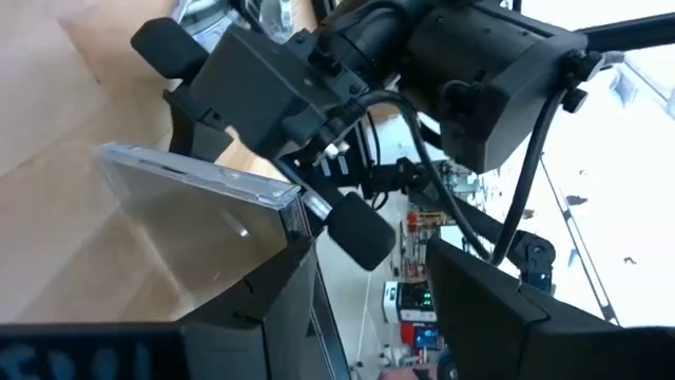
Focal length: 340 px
What is the distance between the camera and pixel (300, 140)? Around 12.0 cm.
What is the distance between the camera and pixel (503, 48)? Around 13.9 cm.
What is the distance between the camera and pixel (59, 33)? Around 18.8 cm.
What is the distance between the camera and pixel (456, 271)? Around 8.4 cm.
What is the distance between the camera and pixel (265, 279)? Around 7.5 cm.
What is the distance between the camera and pixel (352, 223)? Around 18.4 cm.
What's the range from the camera to pixel (195, 126)? Around 19.8 cm.
What is the direct line distance between pixel (265, 279) and pixel (503, 48)? Around 13.2 cm.
